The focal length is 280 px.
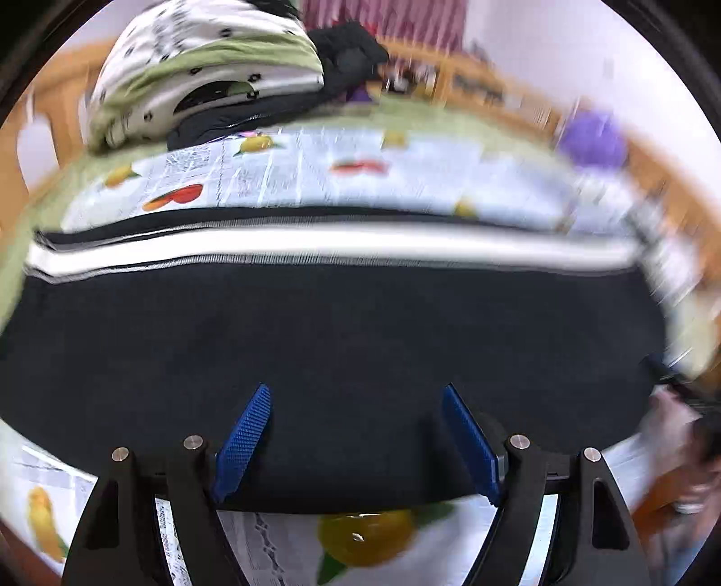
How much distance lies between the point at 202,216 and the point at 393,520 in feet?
0.960

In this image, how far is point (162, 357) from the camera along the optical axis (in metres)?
0.145

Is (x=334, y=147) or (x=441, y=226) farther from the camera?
(x=334, y=147)

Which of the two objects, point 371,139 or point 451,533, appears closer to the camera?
point 451,533

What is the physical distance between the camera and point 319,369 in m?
0.158

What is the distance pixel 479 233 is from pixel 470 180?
0.169m

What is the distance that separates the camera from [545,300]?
218 millimetres

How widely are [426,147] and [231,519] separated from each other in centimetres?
56.3

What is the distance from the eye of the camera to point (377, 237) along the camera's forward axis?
23.9 cm

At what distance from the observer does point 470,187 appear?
1.160 feet

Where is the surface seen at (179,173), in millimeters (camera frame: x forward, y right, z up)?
(297, -250, 198)

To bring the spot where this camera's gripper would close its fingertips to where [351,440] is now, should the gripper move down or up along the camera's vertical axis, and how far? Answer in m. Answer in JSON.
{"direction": "down", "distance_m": 0.032}

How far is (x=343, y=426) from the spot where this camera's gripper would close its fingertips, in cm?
2.8

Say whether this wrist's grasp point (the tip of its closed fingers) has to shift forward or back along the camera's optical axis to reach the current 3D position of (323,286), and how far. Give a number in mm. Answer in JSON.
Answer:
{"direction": "forward", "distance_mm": 63}

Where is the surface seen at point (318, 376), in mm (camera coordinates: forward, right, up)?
(156, -21, -36)

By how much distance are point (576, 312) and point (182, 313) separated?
0.345 m

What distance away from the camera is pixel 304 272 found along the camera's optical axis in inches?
7.98

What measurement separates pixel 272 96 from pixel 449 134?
0.438m

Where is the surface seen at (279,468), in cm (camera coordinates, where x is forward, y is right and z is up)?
(12.1, -3.9, -7.8)

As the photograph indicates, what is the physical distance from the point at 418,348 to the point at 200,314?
0.483ft

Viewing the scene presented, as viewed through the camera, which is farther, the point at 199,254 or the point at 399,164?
the point at 399,164

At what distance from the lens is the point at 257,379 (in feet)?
0.488

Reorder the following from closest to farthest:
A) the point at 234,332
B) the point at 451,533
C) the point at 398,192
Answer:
the point at 451,533, the point at 234,332, the point at 398,192

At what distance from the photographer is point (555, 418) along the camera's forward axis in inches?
5.98

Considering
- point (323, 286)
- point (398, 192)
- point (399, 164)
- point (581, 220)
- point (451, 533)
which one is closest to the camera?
point (451, 533)

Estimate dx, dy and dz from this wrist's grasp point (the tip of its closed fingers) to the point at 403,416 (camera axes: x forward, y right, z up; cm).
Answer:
(1.6, 2.7, -2.3)

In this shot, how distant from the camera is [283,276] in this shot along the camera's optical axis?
19.7 centimetres
